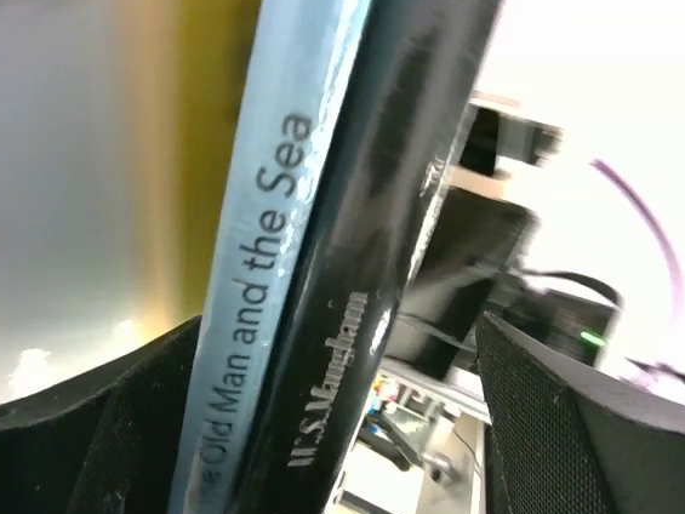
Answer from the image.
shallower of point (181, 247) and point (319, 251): Point (319, 251).
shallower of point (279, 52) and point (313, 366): Point (279, 52).
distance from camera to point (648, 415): 7 cm.
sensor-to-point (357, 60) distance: 7 cm.
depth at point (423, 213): 9 cm.
